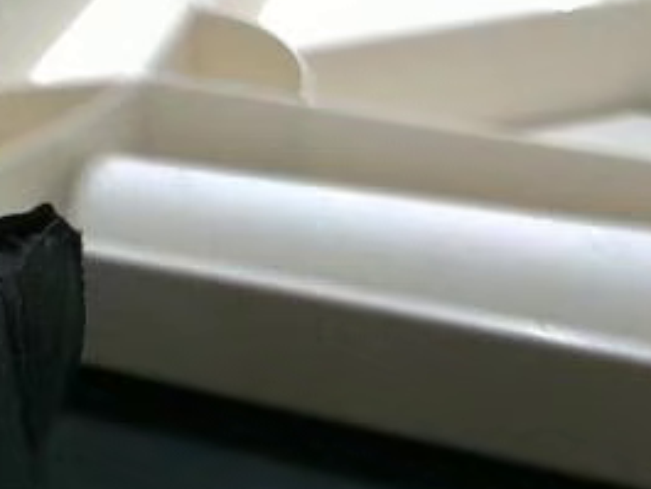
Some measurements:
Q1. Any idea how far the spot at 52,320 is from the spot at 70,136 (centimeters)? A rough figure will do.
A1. 11

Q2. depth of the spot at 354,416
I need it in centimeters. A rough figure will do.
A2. 18

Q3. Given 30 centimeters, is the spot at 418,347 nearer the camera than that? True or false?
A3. true

